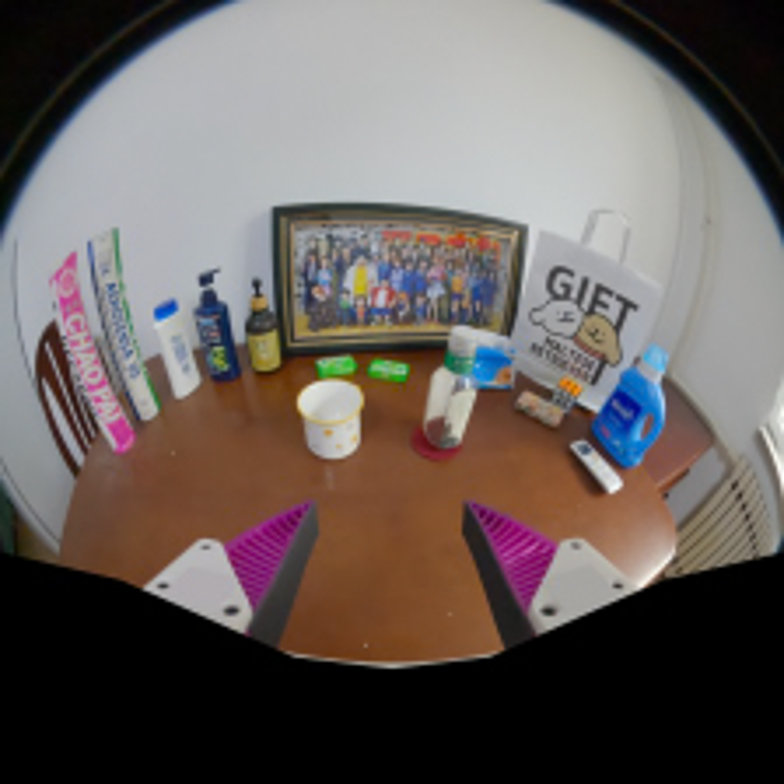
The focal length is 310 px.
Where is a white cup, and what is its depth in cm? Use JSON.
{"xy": [334, 421], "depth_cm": 40.5}
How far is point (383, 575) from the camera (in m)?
0.32
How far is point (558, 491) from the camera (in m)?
0.44
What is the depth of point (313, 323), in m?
0.66
